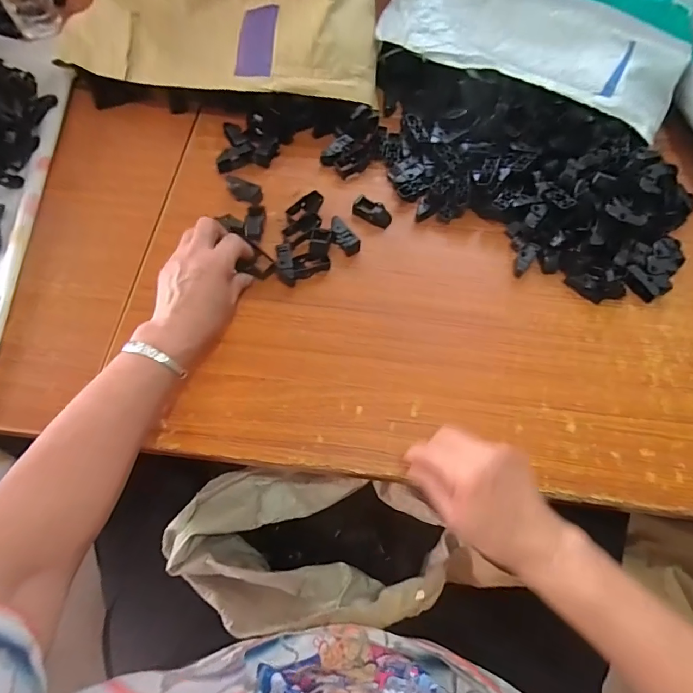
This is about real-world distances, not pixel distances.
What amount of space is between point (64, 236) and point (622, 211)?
26.28 inches

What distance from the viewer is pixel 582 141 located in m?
0.544

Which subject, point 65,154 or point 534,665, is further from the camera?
point 65,154

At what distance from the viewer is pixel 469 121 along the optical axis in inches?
22.47

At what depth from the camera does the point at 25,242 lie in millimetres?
533

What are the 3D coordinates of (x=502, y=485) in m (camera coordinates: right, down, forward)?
(0.119, 0.106, 0.332)

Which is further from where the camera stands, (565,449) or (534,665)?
(534,665)

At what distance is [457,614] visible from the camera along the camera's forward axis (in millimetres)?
545

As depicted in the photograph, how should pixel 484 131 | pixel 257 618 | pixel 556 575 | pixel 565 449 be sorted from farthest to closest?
1. pixel 484 131
2. pixel 257 618
3. pixel 565 449
4. pixel 556 575

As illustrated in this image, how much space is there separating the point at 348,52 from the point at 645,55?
37.0 cm

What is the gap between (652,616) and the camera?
0.291 meters

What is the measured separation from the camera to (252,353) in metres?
0.483

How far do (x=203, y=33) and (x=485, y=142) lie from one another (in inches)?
15.80

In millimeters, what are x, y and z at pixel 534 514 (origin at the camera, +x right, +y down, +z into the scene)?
(143, 128, 330)

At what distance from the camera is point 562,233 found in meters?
0.503

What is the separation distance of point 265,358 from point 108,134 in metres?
0.417

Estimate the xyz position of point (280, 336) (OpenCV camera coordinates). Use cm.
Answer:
(-7.4, -1.1, 49.3)

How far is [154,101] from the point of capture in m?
0.624

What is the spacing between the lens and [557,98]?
56.8cm

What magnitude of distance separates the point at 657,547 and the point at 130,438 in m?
0.894

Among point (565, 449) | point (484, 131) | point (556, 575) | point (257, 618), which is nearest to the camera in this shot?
point (556, 575)

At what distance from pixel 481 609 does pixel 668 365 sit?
14.22 inches

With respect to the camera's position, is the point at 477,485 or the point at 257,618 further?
the point at 257,618
